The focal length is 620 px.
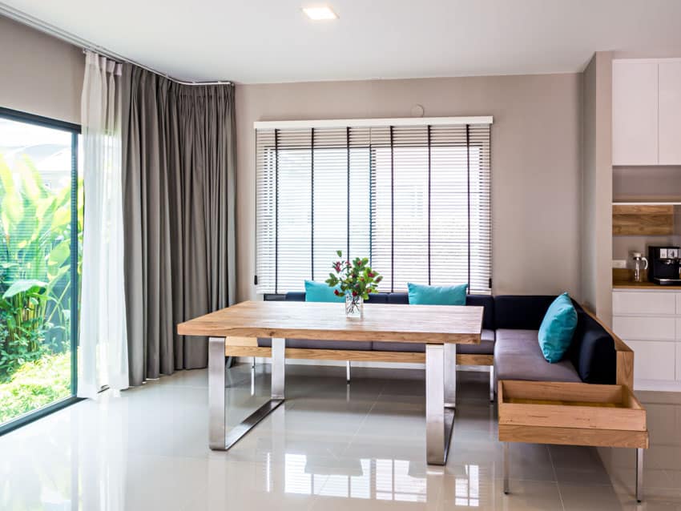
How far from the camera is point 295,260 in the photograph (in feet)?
19.1

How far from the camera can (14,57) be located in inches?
160

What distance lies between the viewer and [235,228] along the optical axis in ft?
19.2

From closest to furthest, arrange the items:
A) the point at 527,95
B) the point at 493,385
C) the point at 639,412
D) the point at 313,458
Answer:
the point at 639,412, the point at 313,458, the point at 493,385, the point at 527,95

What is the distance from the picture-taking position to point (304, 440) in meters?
3.80

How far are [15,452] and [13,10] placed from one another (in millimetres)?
2689

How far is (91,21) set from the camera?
161 inches

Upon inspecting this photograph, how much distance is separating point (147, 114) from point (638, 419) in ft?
14.3

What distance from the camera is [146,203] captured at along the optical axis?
5215 millimetres

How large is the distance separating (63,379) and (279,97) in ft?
10.1

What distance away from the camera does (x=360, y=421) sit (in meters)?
4.19

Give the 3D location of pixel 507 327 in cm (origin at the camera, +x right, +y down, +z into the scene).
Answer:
(143, 61, 529)

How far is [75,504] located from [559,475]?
2.43 metres

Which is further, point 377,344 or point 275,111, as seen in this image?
point 275,111

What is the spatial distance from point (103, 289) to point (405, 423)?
252 centimetres

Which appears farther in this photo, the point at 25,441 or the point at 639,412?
the point at 25,441

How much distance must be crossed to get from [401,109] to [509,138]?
995 mm

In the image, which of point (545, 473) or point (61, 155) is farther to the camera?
point (61, 155)

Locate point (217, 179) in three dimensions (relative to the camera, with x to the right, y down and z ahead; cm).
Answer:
(-115, -71, 578)

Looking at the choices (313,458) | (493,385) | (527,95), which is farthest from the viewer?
(527,95)

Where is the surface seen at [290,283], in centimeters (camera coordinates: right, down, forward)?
(-47, 27, 584)

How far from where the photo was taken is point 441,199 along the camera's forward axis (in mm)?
5594

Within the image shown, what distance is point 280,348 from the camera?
15.4 ft
